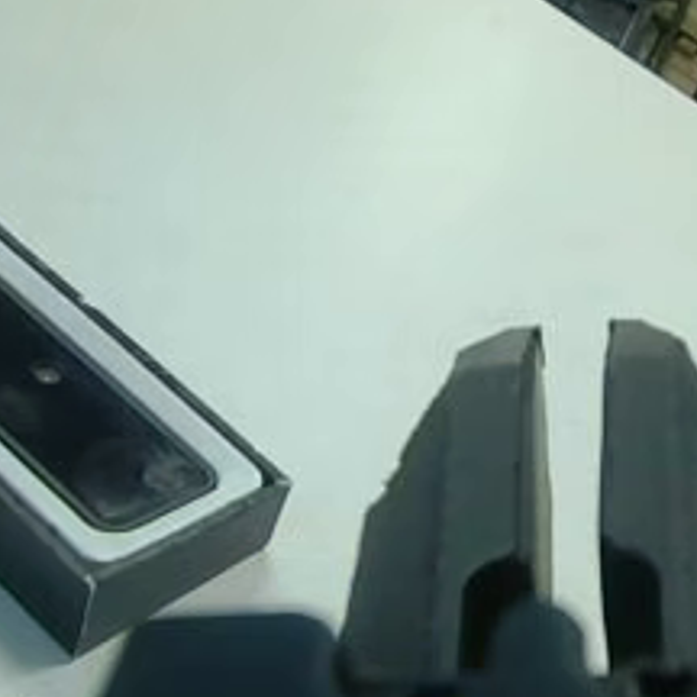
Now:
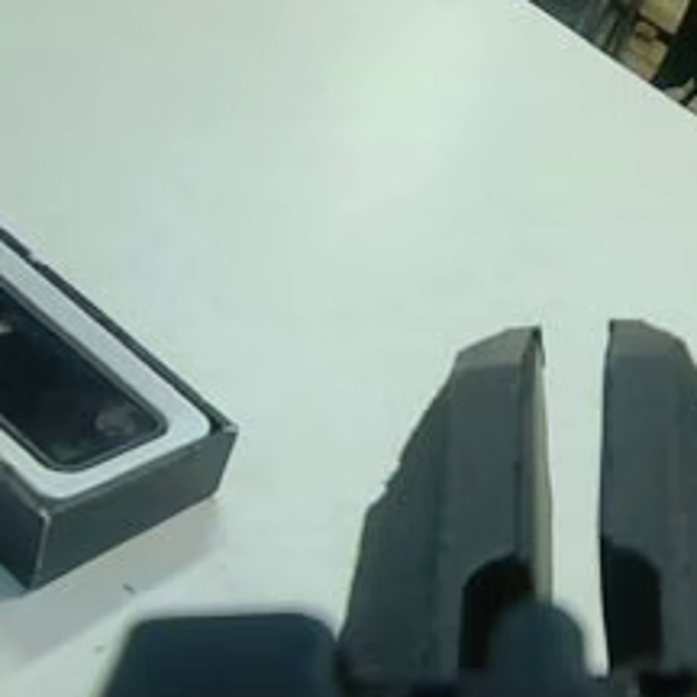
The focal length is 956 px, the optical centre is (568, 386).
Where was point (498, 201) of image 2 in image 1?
[550, 230]
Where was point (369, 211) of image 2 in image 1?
[420, 242]
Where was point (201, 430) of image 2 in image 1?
[253, 484]
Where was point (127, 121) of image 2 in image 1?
[178, 152]
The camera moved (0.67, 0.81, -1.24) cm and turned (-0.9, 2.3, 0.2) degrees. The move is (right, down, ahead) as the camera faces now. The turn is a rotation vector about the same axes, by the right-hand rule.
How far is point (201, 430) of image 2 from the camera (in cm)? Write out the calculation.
Match in image 1: (253, 484)
Lens distortion: small
Corrected for the turn = (253, 484) rotated by (0.9, -2.3, -0.2) degrees = (211, 471)
Disparity in y = 471 - 430 = 41 px
Pixels from centre = 471 - 386 = 85 px
Depth = (focal length · move down - pixels from centre · move ahead) / disparity = (956 · 0.81 - 85 · (-1.24)) / 41 = (774.36 - (-105.4)) / 41 = 879.76 / 41 = 21.5 cm
